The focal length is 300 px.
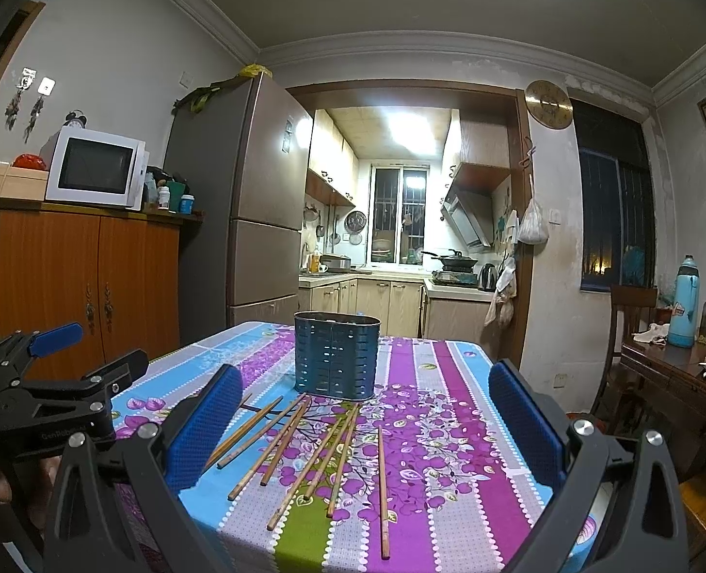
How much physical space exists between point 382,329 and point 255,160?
2.691m

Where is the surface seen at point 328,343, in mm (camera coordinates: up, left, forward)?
(-96, 41, 493)

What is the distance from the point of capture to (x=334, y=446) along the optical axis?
0.352m

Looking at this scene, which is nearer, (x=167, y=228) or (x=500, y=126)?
(x=167, y=228)

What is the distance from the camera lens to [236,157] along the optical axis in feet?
3.594

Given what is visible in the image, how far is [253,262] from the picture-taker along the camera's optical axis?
1.228m

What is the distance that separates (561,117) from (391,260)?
285.7 cm

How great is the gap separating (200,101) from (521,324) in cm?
213.3

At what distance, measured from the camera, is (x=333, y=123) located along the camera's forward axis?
2.659 metres

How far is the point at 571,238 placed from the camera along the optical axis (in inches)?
54.95

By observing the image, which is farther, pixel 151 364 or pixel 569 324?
pixel 569 324

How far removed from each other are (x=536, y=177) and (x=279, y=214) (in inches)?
57.33

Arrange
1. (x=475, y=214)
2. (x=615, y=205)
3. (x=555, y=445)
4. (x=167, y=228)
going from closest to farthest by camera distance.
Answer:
1. (x=555, y=445)
2. (x=167, y=228)
3. (x=615, y=205)
4. (x=475, y=214)

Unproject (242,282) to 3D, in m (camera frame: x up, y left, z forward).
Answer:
(0.015, 0.457, 1.170)

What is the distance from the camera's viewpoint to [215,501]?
0.225 metres

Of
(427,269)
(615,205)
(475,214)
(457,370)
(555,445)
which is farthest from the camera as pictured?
(427,269)

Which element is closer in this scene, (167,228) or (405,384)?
(405,384)

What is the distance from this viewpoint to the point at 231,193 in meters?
1.109

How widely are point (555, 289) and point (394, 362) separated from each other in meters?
1.307

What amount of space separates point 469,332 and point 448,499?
1.720 m

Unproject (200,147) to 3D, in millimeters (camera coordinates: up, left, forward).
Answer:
(652, 731, 1169)

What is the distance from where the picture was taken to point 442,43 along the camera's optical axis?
1.413 metres

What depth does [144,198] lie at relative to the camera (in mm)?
918
